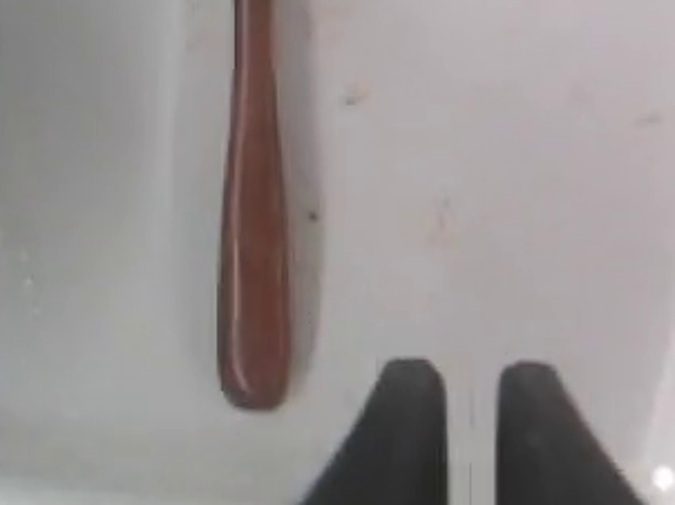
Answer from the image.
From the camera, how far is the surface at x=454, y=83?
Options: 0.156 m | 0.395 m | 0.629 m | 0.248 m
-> 0.248 m
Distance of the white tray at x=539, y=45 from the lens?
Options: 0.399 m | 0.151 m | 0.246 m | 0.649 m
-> 0.246 m
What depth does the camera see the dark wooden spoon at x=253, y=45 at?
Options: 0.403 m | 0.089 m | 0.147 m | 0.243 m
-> 0.243 m
